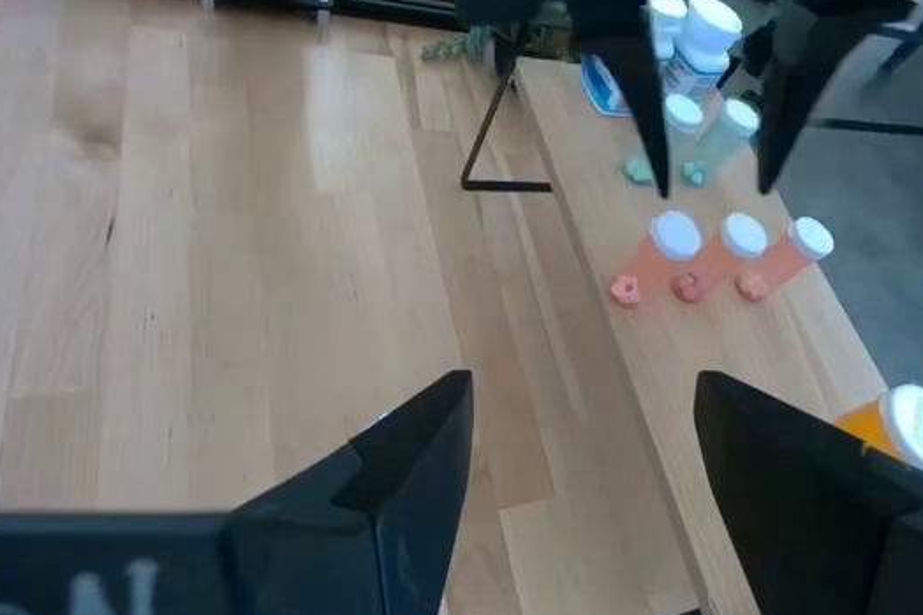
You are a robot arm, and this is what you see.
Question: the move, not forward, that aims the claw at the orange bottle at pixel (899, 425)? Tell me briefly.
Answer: It needs 170 mm right and 95 mm down.

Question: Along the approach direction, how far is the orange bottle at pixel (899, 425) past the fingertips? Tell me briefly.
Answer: Still 136 mm.

